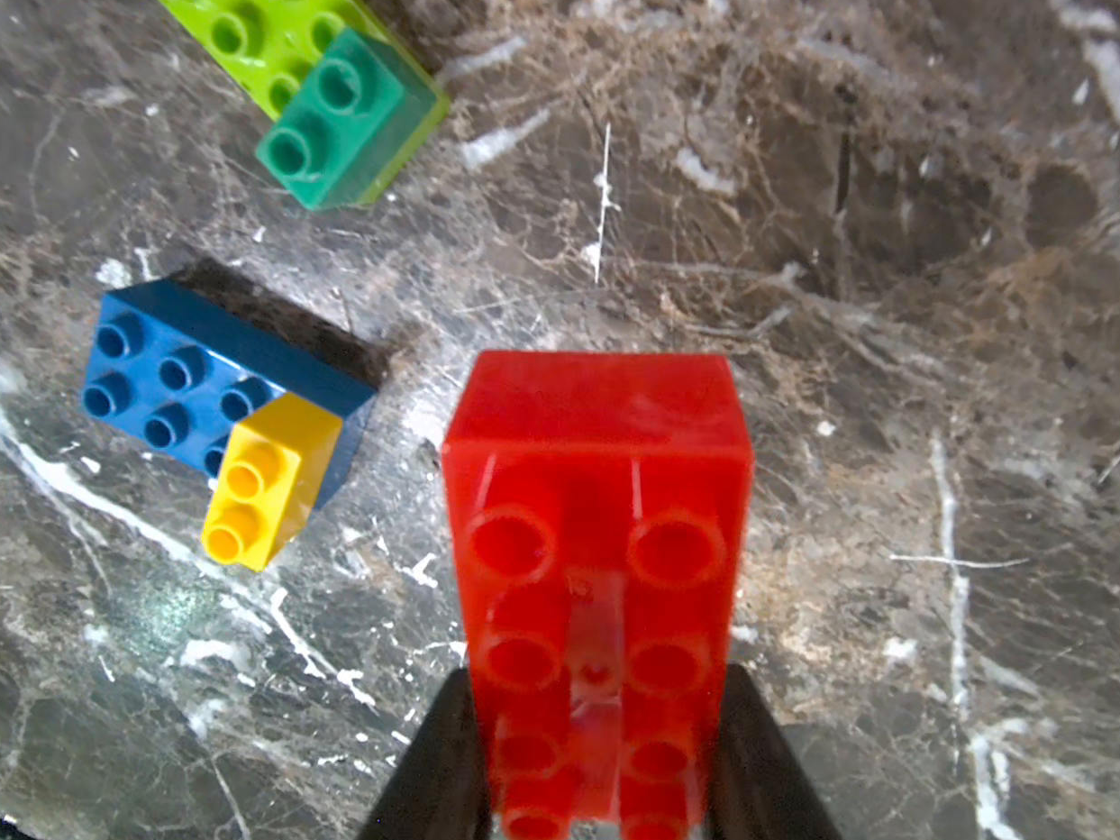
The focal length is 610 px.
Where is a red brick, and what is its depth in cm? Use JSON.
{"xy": [597, 471], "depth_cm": 6.3}
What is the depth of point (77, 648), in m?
0.20
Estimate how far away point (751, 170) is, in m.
0.14
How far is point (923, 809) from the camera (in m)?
0.19
